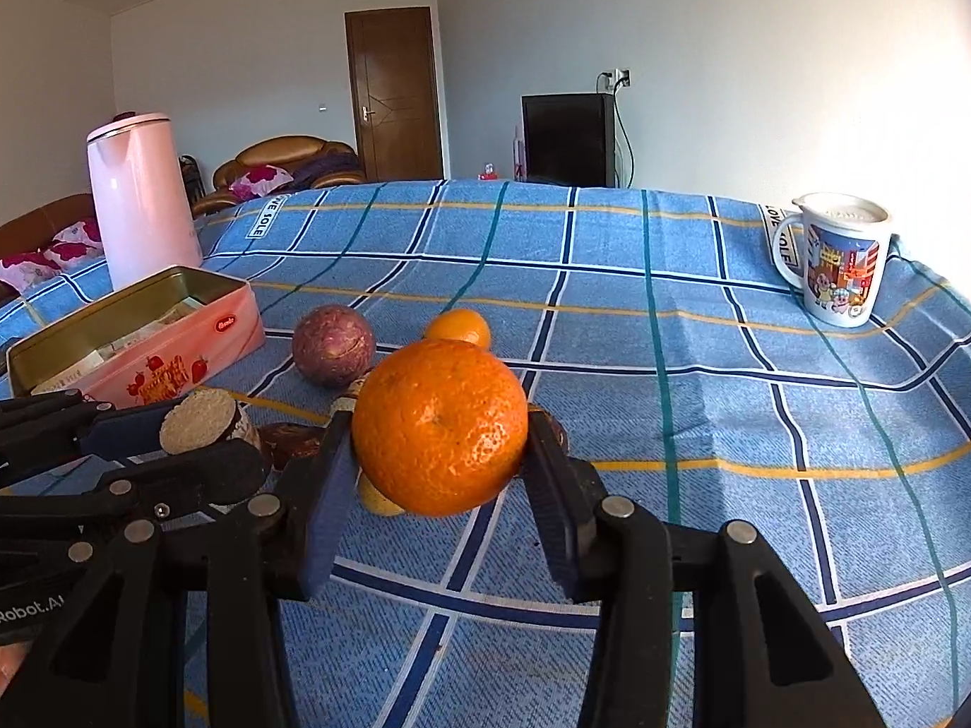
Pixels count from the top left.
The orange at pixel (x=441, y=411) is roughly 43 mm across.
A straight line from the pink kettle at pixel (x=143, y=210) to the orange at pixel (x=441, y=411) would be 506 mm long.
